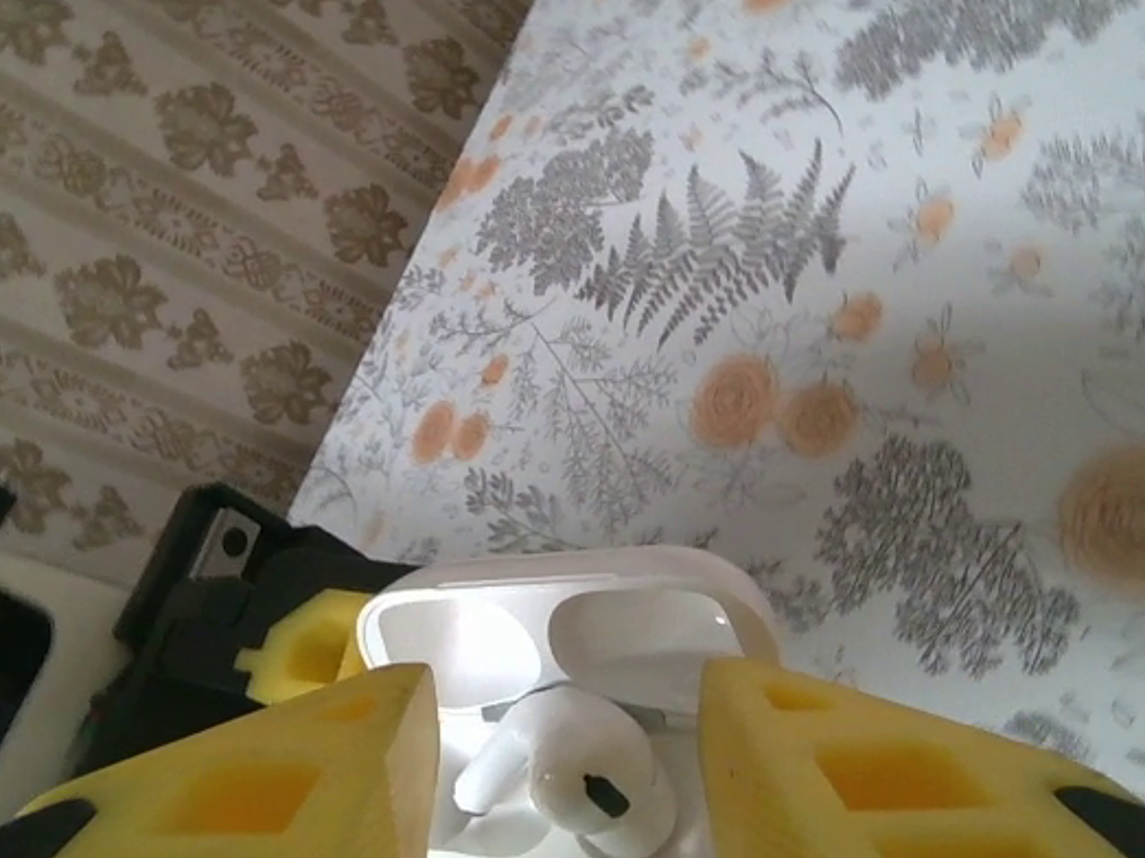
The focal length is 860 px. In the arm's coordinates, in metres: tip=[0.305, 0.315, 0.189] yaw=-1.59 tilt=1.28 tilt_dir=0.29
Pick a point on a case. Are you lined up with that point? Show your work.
Case: pixel (552, 629)
Going straight down, the gripper lands at: (676, 734)
Gap right in the picture ~ -0.007 m
Gap up in the picture ~ 0.012 m
Picture right, in the arm's axes = (cos(yaw), sin(yaw)) = (cos(-1.59), sin(-1.59)) = (-0.019, -1.000)
Picture up, in the arm's axes = (-sin(yaw), cos(yaw)) = (1.000, -0.019)
Move = gap right * picture right + gap up * picture up = -0.007 * (-0.019, -1.000) + 0.012 * (1.000, -0.019) = (0.012, 0.007) m
Target = tip + move = (0.305, 0.315) + (0.012, 0.007) = (0.317, 0.322) m
Distance to move = sqrt(0.012**2 + 0.007**2) = 0.014 m
Lined up (within 0.02 m)? 0.014 < 0.02, so yes
